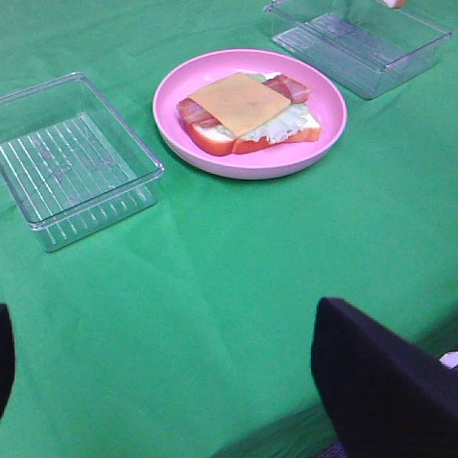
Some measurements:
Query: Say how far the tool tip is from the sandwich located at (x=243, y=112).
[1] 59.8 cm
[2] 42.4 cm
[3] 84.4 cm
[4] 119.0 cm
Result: [2]
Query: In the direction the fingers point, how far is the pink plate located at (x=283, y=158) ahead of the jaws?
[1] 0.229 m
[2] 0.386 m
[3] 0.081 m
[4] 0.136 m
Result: [2]
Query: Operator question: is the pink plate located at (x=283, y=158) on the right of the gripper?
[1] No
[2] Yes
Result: [2]
